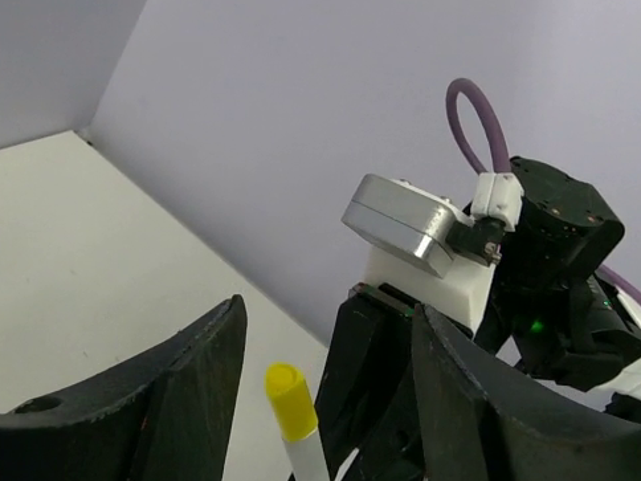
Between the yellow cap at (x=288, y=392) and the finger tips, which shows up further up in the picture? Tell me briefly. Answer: In the picture, the finger tips appear further up.
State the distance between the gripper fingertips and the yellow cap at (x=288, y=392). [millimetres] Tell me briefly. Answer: Looks like 29 mm.
